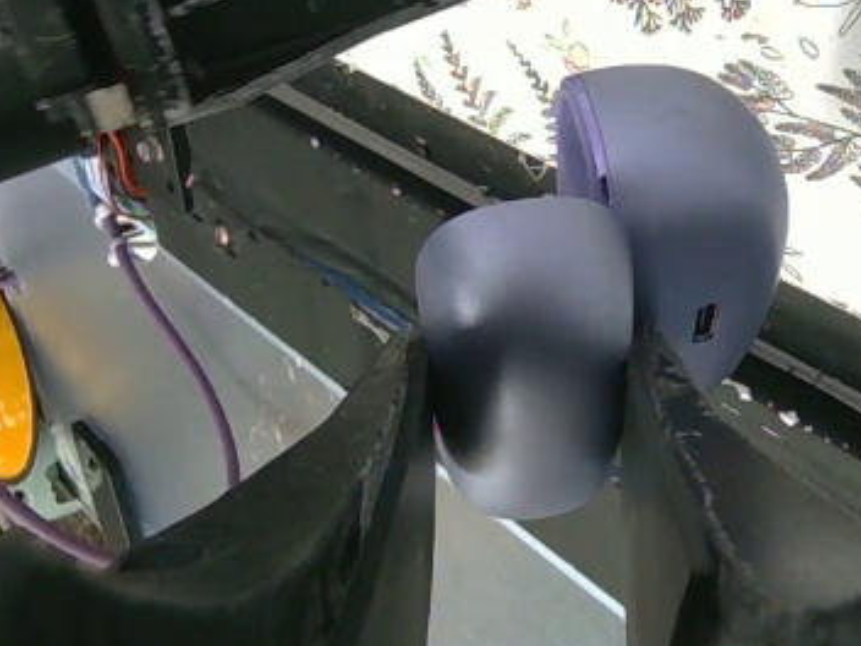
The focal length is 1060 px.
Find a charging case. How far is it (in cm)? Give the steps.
Location: (666, 152)
Edge pixels: (604, 70), (760, 322)
Size in pixels = sqrt((760 - 604)^2 + (322 - 70)^2) = 296 px
Real size ≈ 4.0 cm
Distance from the camera = focal length * real size / size in pixels = 1060 * 4.0 / 296 = 14.3 cm
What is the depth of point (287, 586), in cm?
6.1
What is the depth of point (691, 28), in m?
0.256
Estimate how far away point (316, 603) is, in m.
0.064
